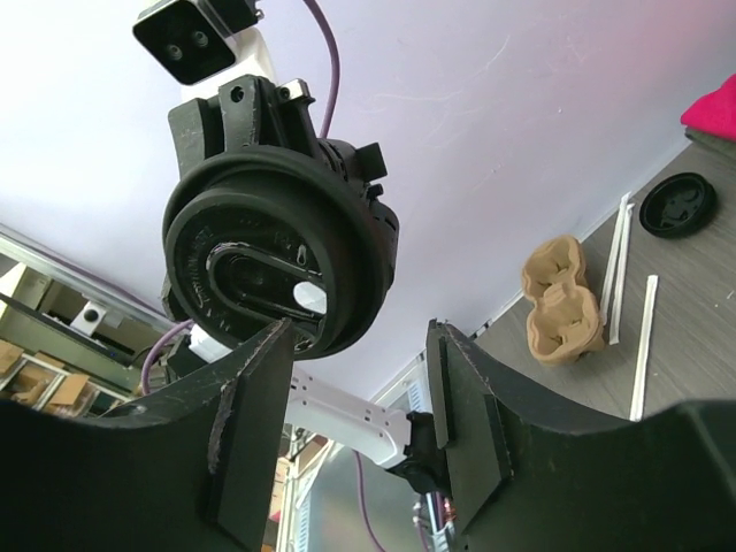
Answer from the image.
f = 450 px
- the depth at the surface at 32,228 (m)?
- 0.730 meters.
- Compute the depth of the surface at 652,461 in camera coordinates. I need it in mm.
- 39 millimeters.
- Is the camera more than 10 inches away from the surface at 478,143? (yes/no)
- Yes.
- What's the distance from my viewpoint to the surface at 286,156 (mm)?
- 147 millimeters.
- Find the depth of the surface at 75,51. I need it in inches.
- 23.5 inches.
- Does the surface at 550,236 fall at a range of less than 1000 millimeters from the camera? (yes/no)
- Yes.
